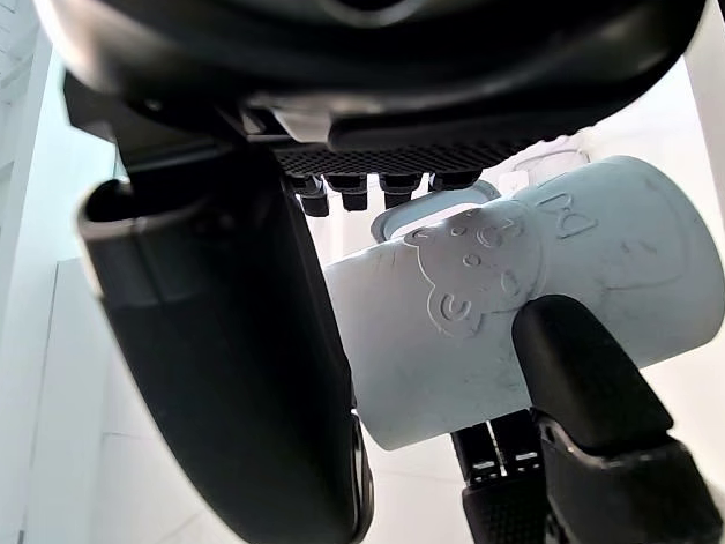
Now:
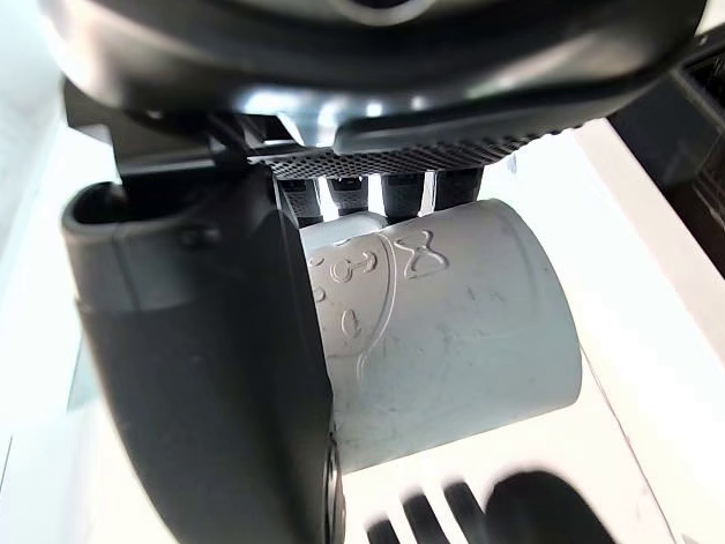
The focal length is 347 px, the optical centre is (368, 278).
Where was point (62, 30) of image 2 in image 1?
on the gripper
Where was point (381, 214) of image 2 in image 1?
hidden
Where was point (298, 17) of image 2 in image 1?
on the gripper
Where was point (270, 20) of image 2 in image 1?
on the gripper
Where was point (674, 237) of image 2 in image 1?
out of view
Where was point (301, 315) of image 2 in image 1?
on the gripper
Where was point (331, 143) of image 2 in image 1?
on the gripper
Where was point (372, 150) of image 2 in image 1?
on the gripper
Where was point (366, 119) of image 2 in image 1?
on the gripper
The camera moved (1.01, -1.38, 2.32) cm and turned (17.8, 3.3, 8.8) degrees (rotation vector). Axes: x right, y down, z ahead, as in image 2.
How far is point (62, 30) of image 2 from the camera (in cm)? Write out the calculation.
Match in image 1: it moves with the camera, so can't triangulate
Estimated depth: about 4.1 cm
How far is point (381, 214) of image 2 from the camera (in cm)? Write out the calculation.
Match in image 1: hidden, so can't triangulate
Estimated depth: about 14.7 cm
